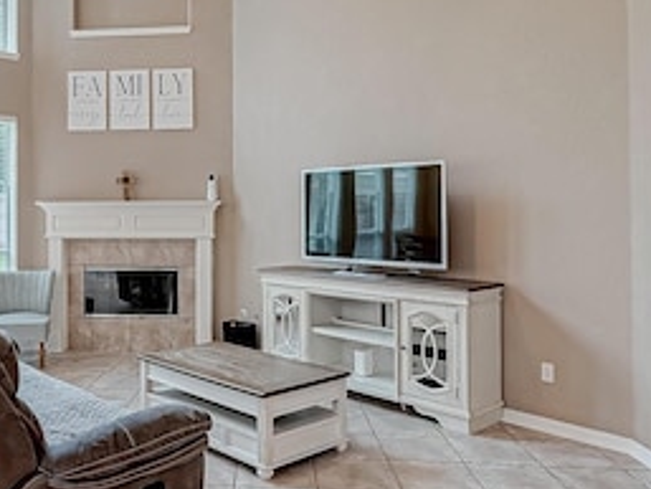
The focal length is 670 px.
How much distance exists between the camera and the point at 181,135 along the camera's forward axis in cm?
640

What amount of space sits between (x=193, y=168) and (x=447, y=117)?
8.52ft

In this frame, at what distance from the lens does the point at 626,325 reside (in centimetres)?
425

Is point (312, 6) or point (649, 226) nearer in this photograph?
point (649, 226)

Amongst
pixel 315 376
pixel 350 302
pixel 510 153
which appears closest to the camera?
pixel 315 376

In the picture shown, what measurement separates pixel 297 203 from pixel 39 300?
2.52 m

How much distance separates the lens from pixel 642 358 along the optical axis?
416cm

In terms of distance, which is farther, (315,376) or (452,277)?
(452,277)

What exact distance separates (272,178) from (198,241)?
0.97 m

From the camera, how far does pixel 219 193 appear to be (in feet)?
21.1

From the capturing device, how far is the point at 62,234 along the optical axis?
6.16m

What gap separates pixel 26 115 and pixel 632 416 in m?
5.52

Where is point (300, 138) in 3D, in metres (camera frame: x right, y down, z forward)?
(-0.27, -0.94, 5.88)

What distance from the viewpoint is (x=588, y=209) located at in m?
4.36

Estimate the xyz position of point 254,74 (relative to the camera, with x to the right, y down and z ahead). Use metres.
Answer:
(-0.71, -1.61, 6.24)

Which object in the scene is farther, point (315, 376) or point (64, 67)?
point (64, 67)

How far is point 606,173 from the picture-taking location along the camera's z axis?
4.26 meters

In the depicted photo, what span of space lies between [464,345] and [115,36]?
435cm

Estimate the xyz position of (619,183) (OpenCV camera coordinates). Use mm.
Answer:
(1613, -366, 4212)

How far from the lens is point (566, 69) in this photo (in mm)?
4376

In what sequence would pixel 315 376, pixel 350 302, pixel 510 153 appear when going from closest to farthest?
pixel 315 376
pixel 510 153
pixel 350 302

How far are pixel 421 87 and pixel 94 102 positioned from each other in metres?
3.19

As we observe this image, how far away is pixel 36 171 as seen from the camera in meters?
6.30
